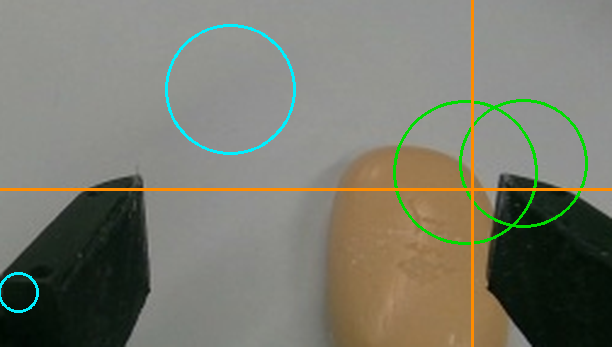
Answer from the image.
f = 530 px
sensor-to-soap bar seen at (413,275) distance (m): 0.167
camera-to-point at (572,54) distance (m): 0.269
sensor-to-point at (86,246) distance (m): 0.073
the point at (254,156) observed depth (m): 0.217
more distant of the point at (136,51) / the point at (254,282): point at (136,51)
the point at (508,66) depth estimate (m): 0.260
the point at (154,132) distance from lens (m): 0.219
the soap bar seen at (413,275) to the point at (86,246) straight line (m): 0.116
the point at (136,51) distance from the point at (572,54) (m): 0.212
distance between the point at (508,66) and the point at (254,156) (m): 0.133
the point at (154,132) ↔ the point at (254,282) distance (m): 0.080
